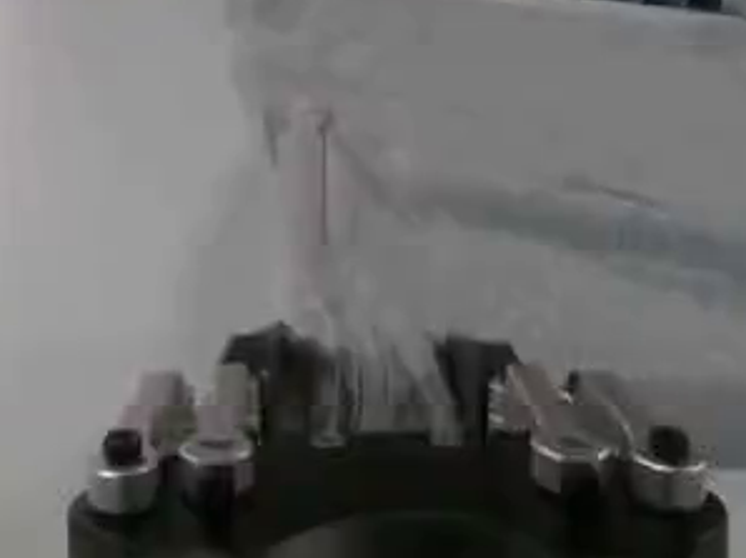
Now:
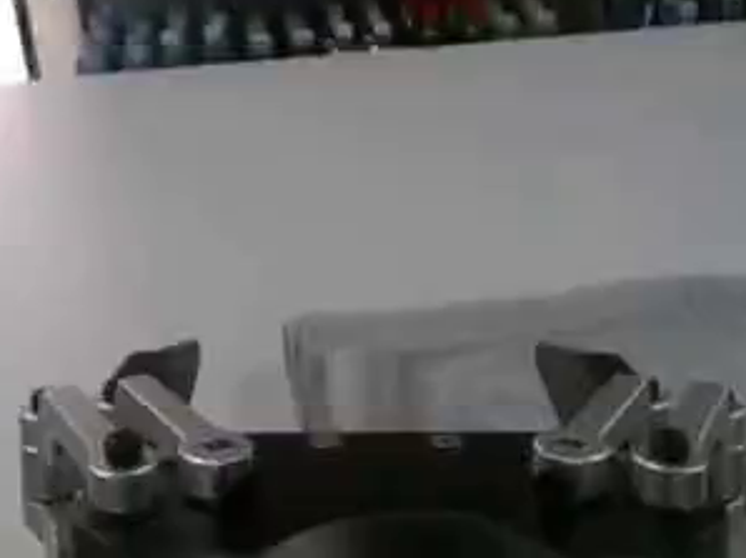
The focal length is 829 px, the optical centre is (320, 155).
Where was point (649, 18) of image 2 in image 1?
out of view
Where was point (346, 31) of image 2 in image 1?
out of view
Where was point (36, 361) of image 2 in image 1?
out of view
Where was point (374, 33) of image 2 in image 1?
out of view
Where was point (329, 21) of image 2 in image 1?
out of view
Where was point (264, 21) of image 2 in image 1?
out of view
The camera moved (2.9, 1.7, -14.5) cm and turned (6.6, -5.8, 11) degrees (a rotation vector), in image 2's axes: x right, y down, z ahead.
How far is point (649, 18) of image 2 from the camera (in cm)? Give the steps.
Same point in image 1: out of view, so can't triangulate
Estimated depth ≈ 145.1 cm
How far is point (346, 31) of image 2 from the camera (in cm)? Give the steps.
Same point in image 1: out of view, so can't triangulate
Estimated depth ≈ 143.3 cm
